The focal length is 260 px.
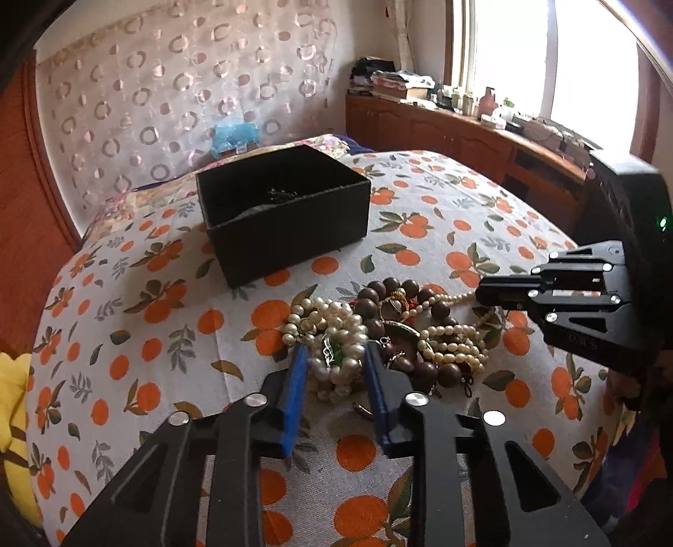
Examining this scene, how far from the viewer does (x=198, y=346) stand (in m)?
0.155

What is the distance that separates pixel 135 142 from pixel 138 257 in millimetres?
1889

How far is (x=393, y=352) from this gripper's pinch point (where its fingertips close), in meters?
0.034

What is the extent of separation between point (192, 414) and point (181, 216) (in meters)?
0.243

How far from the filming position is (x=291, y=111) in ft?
5.557

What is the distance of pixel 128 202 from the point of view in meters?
0.914

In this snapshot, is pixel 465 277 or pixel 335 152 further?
pixel 335 152

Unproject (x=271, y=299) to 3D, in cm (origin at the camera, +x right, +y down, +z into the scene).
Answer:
(-4.7, 1.0, 18.4)

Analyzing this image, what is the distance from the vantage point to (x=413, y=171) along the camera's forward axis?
1.145ft

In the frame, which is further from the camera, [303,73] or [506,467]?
[303,73]

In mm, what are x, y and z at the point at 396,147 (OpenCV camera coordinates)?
(436, -991, 1633)

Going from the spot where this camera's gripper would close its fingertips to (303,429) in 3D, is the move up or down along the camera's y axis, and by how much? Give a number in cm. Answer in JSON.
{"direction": "down", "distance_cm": 4.2}

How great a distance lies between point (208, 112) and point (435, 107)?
159.6 centimetres

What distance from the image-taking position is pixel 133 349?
149 mm

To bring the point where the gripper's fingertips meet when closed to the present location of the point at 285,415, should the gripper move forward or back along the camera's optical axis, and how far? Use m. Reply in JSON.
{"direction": "back", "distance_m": 0.061}

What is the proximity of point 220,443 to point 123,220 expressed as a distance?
1.240m

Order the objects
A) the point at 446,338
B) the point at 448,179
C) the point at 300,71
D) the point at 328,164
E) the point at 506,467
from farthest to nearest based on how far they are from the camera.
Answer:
1. the point at 300,71
2. the point at 448,179
3. the point at 328,164
4. the point at 446,338
5. the point at 506,467

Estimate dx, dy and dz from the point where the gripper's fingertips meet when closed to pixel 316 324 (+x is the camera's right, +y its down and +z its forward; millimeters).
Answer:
(-11, -12, 24)

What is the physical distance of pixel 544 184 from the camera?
84.4 cm

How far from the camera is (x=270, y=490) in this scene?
9.8cm

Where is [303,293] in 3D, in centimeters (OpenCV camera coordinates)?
(-2.4, 0.6, 18.9)

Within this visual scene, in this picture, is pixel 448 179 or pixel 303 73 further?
pixel 303 73

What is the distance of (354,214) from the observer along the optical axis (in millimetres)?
205

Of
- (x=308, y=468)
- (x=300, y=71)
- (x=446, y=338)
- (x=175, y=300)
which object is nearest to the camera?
(x=308, y=468)

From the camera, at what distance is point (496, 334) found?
16.1 centimetres

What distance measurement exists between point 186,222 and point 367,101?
1.979 m

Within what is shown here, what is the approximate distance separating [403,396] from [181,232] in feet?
0.901
